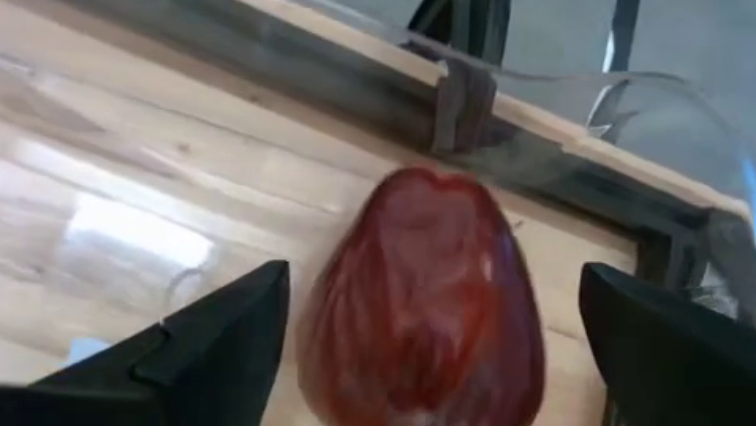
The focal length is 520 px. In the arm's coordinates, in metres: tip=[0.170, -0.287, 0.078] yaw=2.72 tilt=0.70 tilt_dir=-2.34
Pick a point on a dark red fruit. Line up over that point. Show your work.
Dark red fruit: at (427, 322)
Going straight down, the gripper lands at: (396, 296)
Offset right in the image ≈ 0.007 m
Offset up in the image ≈ -0.007 m
Image right, in the arm's axes = (cos(yaw), sin(yaw)) = (cos(2.72), sin(2.72)) = (-0.912, 0.409)
Image up, in the arm's axes = (-sin(yaw), cos(yaw)) = (-0.409, -0.912)
Move = offset right * image right + offset up * image up = 0.007 * (-0.912, 0.409) + (-0.007) * (-0.409, -0.912) = (-0.004, 0.009) m
New position = tip + move = (0.170, -0.287) + (-0.004, 0.009) = (0.166, -0.278) m
Distance to move = sqrt((-0.004)^2 + 0.009^2) = 0.010 m
Lined up before moving (within 0.02 m)? 0.010 < 0.02, so yes
